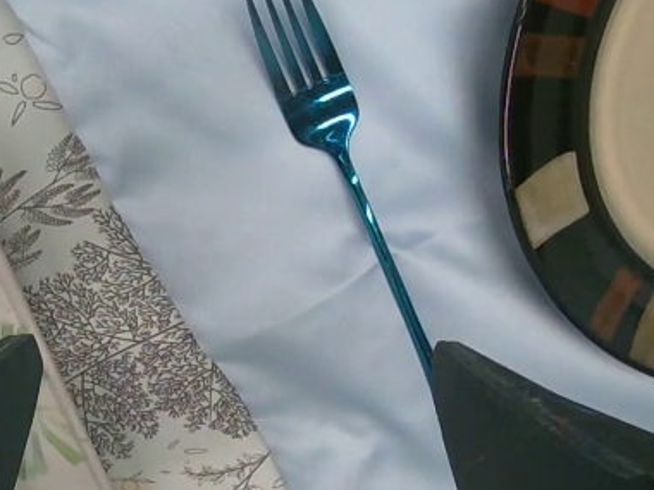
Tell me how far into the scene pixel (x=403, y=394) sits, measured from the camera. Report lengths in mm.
272 mm
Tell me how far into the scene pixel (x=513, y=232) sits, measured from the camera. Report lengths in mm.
250 mm
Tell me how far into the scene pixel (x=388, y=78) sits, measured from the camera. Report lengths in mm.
229 mm
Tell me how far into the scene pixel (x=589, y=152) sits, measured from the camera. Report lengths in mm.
232 mm
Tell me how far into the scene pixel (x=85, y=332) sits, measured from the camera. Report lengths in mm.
244 mm
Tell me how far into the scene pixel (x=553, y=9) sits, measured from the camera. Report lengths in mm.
208 mm
